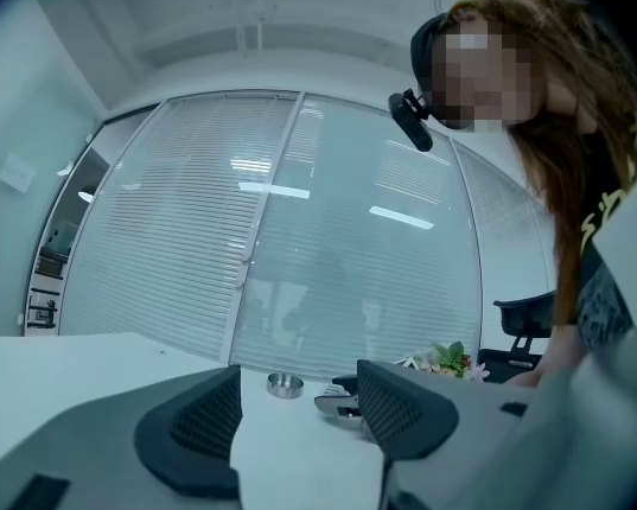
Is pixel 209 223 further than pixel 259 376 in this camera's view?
Yes

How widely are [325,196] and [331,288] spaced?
0.38m

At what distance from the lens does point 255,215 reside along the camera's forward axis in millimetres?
658

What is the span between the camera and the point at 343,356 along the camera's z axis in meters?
0.56

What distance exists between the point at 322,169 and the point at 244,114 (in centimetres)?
61.7

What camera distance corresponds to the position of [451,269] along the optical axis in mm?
712

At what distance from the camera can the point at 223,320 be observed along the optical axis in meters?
0.53

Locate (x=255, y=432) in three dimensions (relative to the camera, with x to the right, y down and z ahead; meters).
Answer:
(-0.096, 0.292, 0.202)

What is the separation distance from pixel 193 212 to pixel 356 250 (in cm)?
67.1

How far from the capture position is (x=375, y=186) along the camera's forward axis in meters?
0.78

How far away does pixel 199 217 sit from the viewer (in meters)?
0.62

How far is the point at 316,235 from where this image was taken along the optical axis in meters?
0.67

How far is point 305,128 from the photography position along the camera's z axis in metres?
0.85

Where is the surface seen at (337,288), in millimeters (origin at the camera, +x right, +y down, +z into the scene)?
(68, 119, 625)

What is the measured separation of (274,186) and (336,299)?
51.5 cm

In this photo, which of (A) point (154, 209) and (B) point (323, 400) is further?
(A) point (154, 209)

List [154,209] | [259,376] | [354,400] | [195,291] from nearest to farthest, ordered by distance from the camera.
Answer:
[354,400]
[259,376]
[195,291]
[154,209]

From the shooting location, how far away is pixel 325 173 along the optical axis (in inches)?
30.15

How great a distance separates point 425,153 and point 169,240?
1369 mm

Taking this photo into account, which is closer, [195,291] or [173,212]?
[195,291]

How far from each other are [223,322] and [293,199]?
0.53 metres

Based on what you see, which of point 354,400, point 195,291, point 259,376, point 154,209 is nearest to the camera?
point 354,400

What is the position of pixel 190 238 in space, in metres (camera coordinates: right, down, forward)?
(-0.494, -0.071, 0.594)
